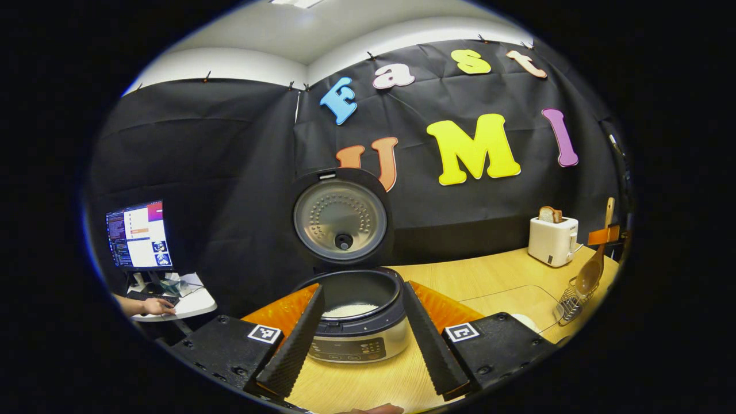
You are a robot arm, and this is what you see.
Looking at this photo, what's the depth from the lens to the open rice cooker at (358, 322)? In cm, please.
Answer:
18.5
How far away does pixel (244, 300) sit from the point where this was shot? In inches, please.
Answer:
26.2
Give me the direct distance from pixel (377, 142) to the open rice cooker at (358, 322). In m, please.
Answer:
0.760
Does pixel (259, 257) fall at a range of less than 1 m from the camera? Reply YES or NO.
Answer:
YES
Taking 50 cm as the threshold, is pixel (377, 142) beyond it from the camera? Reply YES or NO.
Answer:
YES
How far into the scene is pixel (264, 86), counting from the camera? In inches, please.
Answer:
29.8
